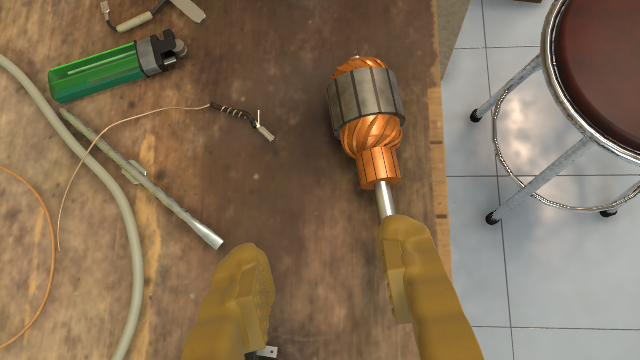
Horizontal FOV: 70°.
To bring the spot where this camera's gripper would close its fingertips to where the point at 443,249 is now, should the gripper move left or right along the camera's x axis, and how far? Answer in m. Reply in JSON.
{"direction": "right", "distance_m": 0.063}

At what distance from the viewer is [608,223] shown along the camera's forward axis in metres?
0.911

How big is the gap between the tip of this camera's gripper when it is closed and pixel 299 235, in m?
0.080

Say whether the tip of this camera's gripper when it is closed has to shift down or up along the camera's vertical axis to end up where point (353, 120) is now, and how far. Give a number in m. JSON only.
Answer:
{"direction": "up", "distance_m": 0.061}

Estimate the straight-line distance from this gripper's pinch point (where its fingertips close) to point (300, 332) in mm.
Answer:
82

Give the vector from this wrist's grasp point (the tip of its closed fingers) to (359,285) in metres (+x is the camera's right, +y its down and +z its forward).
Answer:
(0.019, 0.024, 0.070)

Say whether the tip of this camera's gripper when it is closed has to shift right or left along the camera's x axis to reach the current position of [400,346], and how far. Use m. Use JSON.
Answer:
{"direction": "right", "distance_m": 0.039}

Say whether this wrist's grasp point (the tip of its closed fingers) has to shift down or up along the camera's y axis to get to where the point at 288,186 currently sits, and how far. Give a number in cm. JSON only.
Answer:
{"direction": "up", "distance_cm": 2.7}

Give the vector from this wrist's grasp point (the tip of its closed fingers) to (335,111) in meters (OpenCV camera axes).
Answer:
(0.006, -0.066, 0.066)

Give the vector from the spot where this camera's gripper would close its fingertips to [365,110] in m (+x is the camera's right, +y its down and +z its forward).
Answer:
(0.020, -0.065, 0.055)

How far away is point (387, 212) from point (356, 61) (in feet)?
0.261

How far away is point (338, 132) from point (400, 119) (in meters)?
0.033

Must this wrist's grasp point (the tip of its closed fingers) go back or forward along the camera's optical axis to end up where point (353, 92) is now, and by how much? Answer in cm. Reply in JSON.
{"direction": "forward", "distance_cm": 5.9}

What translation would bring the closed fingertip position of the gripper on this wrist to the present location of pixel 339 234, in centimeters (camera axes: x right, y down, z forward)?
(0.9, -0.2, 7.8)

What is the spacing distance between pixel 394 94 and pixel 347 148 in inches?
1.43

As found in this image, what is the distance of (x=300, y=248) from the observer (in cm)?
24.8

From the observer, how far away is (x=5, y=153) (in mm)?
279

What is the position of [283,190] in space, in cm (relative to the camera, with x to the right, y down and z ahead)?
(-2.0, 0.6, 25.8)

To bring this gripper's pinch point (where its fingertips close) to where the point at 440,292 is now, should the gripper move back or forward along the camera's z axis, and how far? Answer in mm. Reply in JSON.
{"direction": "back", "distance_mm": 55}

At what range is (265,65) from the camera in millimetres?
280
